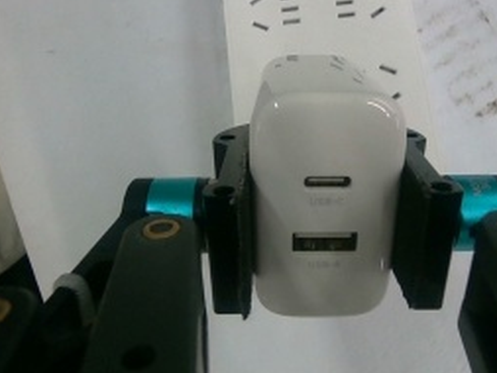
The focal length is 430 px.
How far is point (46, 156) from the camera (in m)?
0.22
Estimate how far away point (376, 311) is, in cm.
19.9
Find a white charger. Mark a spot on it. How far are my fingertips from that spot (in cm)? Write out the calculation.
Where the fingertips would meet: at (314, 209), depth ≈ 11.2 cm
White charger: at (329, 124), depth ≈ 8.4 cm
Ahead = object depth - fingertip depth = 8.4 - 11.2 = -2.8 cm
Right of the fingertips ≈ 0.1 cm
Down from the fingertips ≈ -1.8 cm
Straight-line distance = sqrt(ahead^2 + right^2 + down^2) = sqrt((-2.8)^2 + 0.1^2 + (-1.8)^2) = 3.3 cm
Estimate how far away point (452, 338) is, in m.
0.20
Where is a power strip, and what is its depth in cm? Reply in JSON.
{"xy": [313, 0], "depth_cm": 19.5}
